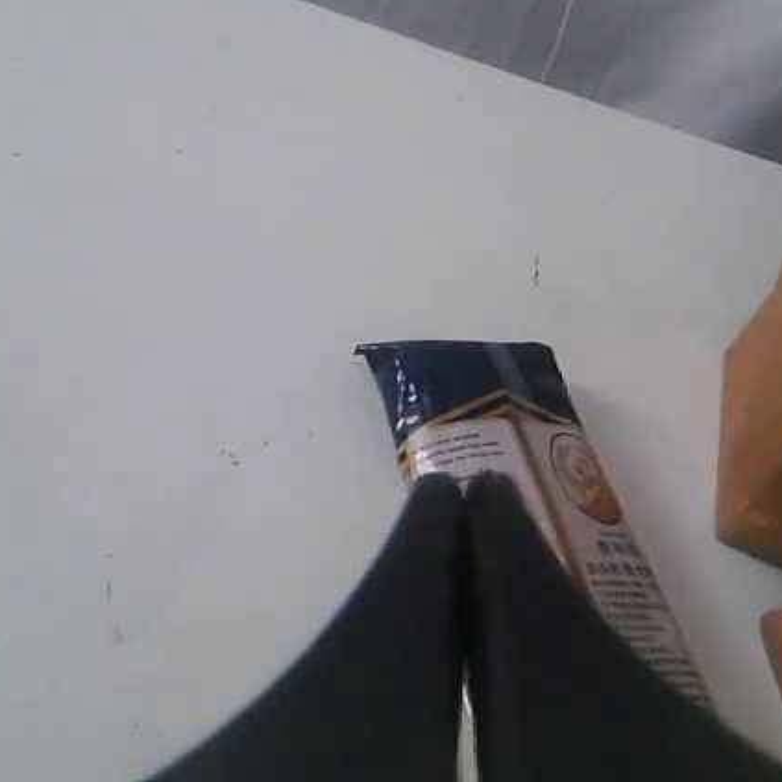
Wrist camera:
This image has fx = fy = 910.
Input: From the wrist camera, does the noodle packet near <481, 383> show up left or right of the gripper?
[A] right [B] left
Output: A
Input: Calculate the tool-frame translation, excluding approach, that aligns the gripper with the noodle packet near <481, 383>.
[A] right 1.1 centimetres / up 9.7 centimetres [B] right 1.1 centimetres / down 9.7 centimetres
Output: B
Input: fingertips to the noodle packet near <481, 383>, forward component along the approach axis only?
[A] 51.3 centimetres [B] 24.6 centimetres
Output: B
